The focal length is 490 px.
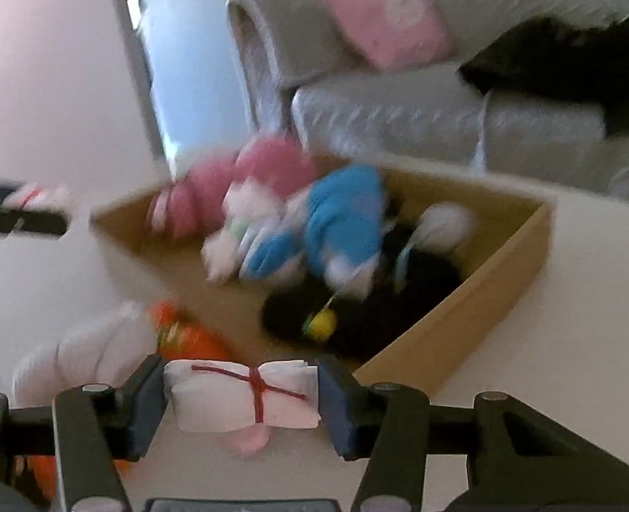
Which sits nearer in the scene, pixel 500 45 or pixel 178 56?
pixel 500 45

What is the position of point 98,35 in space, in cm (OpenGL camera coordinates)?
(-73.2, 77.9, -145.3)

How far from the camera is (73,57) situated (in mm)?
1414

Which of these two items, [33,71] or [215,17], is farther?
[215,17]

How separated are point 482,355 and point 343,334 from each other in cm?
8.5

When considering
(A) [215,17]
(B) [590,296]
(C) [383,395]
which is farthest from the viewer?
(A) [215,17]

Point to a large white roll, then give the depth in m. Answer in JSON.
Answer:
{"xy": [88, 358], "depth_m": 0.229}

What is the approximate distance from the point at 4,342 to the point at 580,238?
0.482 metres

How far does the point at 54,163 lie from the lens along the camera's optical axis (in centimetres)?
146.2

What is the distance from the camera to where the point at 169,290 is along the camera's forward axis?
304 millimetres

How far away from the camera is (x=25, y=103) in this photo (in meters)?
1.330

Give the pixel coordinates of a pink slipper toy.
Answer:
(249,440)

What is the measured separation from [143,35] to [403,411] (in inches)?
112.37

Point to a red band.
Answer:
(257, 380)

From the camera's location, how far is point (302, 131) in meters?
1.467

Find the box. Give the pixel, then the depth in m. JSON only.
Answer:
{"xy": [501, 272], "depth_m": 0.265}

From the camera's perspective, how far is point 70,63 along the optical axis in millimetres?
1409

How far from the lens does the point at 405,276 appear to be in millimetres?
284

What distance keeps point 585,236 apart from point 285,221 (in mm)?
251

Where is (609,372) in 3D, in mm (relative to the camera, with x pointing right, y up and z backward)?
(171, -65, -235)

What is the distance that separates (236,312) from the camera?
329 millimetres
